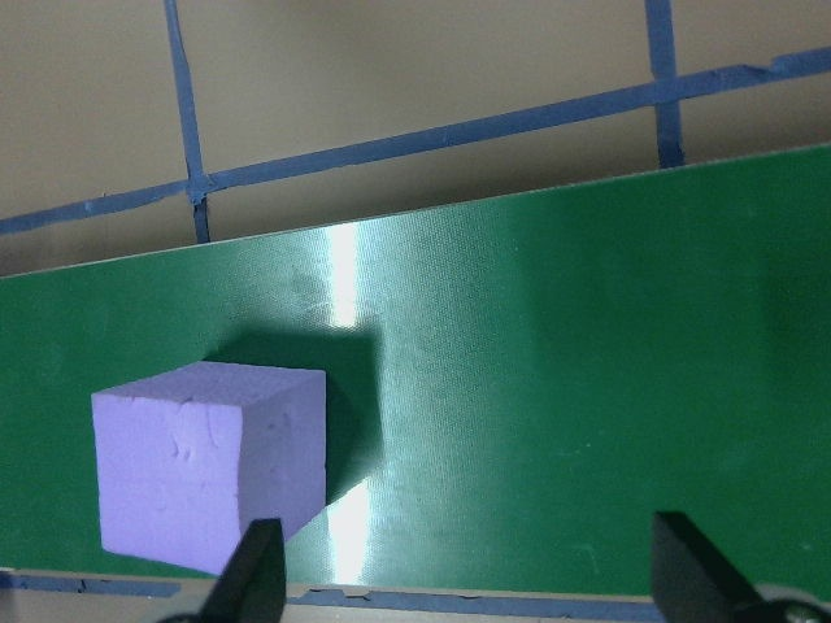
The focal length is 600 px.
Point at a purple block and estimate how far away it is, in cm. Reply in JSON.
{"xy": [208, 473], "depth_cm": 20.4}
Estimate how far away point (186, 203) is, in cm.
33.6
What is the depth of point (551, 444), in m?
0.22
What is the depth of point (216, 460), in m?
0.20
